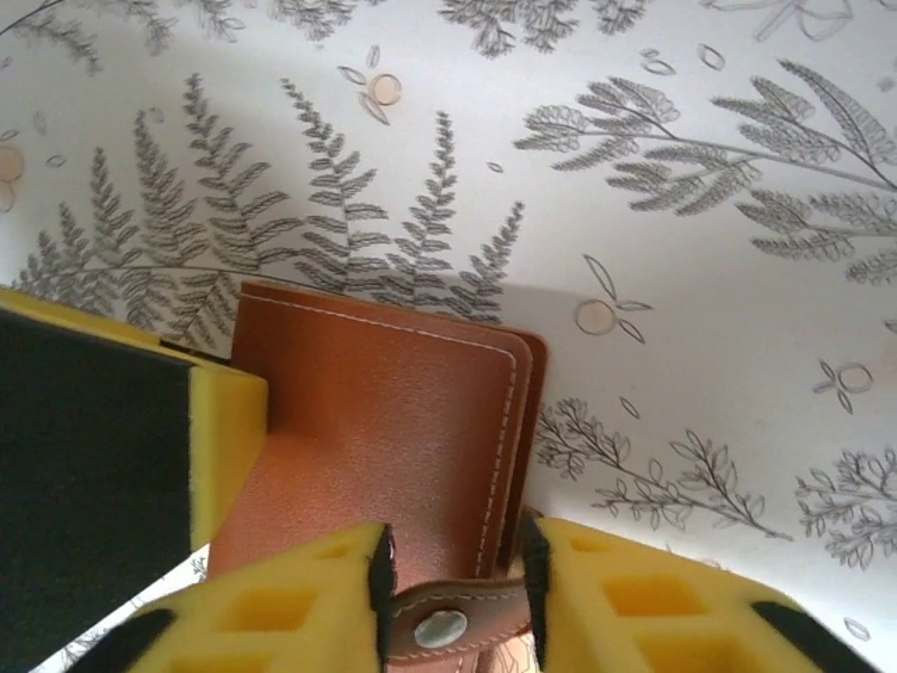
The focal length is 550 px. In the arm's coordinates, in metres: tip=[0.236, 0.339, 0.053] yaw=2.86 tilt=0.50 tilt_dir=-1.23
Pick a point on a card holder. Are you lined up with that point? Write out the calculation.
Card holder: pixel (402, 410)
Going straight down, the gripper lands at: (488, 504)
Gap right in the image ≈ -0.019 m
Gap up in the image ≈ 0.018 m
Image right, in the arm's axes = (cos(yaw), sin(yaw)) = (cos(2.86), sin(2.86)) = (-0.961, 0.278)
Image up, in the arm's axes = (-sin(yaw), cos(yaw)) = (-0.278, -0.961)
Move = gap right · image right + gap up · image up = -0.019 · (-0.961, 0.278) + 0.018 · (-0.278, -0.961) = (0.013, -0.023) m
Goal = tip + move = (0.236, 0.339) + (0.013, -0.023) = (0.249, 0.316) m
Length of the move = √(0.013² + (-0.023)²) = 0.026 m
Lined up (within 0.02 m)? 0.026 ≥ 0.02, so no
